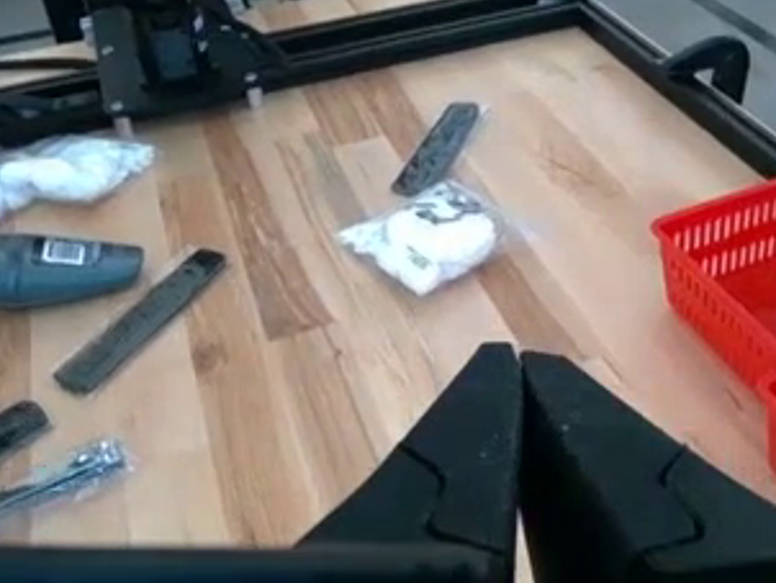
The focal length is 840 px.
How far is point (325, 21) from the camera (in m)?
0.774
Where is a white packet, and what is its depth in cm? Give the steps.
Pixel: (427, 242)
Edge pixels: (378, 266), (493, 208)
Apparent span = √((493 − 378)² + (266 − 208)²) = 129 px
True span ≈ 8.3 cm
Depth = focal length × true span ÷ apparent span = 840 × 8.3 ÷ 129 = 54.0 cm
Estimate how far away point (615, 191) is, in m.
0.586
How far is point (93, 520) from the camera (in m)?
0.396
